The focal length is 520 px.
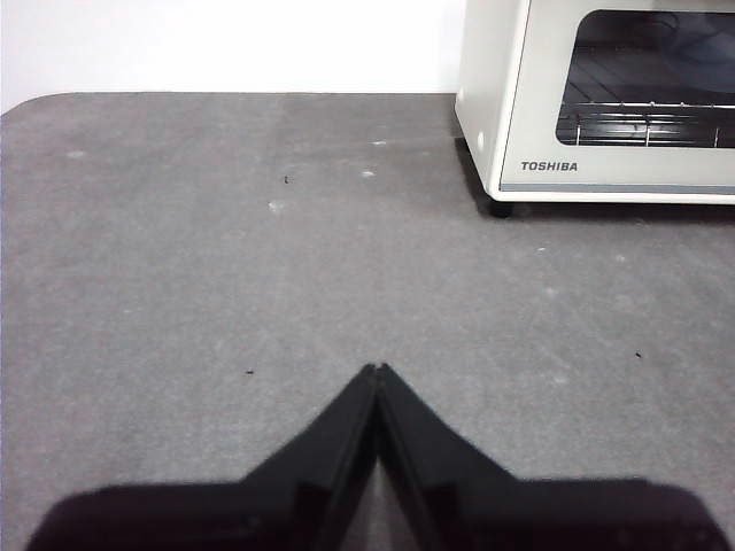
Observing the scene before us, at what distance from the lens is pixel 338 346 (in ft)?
0.964

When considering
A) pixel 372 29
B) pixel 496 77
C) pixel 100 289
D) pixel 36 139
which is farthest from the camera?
pixel 372 29

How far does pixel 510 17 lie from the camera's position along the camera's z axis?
0.340 m

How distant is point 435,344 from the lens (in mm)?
297

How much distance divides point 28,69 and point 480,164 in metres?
0.596

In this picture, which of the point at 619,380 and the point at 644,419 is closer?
the point at 644,419

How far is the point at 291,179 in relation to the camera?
18.58 inches

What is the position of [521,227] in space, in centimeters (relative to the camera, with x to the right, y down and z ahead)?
(11.4, -3.8, 41.0)

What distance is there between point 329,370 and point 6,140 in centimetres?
47.5

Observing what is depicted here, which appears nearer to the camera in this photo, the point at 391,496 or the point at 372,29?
the point at 391,496

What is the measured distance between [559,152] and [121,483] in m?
0.334

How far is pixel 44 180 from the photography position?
0.459m

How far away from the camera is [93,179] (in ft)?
1.512

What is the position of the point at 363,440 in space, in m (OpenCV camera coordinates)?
(-0.002, 0.031, 0.098)

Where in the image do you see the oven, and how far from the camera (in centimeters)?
(540,115), 35.9 centimeters

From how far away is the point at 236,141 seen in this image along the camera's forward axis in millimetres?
543

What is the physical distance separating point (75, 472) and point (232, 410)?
6.9cm

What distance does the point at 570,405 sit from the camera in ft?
0.863
